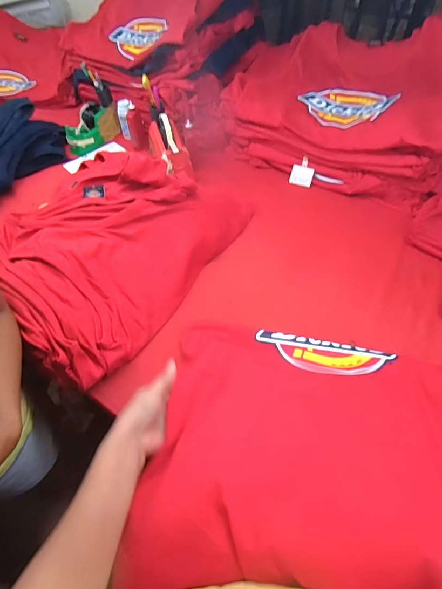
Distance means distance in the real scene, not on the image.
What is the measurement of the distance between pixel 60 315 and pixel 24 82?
44.18 inches

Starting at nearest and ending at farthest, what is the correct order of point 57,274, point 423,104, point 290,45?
point 57,274 < point 423,104 < point 290,45

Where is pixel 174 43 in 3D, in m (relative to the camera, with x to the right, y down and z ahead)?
(-0.113, -0.610, 0.824)

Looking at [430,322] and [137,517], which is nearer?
[137,517]

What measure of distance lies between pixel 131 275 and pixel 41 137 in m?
0.607

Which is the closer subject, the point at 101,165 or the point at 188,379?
the point at 188,379

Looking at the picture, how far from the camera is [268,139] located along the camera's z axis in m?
0.859

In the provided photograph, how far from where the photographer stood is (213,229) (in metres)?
0.708

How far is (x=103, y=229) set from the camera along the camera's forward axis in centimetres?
62.5

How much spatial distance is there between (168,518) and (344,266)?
541mm

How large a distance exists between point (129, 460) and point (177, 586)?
0.134 metres

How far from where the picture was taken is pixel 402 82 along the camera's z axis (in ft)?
2.651

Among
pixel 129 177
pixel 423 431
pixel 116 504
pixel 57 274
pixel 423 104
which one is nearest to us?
pixel 116 504

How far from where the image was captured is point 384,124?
73.7 cm

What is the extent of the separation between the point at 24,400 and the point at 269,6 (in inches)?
65.60

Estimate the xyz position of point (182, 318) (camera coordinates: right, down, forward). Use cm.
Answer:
(-7.0, 4.3, 62.1)

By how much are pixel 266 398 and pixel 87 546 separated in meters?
0.280

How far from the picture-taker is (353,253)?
2.383 ft

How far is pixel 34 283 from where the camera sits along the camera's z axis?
558 mm

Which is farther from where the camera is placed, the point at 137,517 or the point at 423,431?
the point at 423,431

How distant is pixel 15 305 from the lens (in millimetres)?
550

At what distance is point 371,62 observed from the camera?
0.866 m

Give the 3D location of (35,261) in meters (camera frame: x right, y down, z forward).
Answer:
(-0.311, -0.055, 0.573)
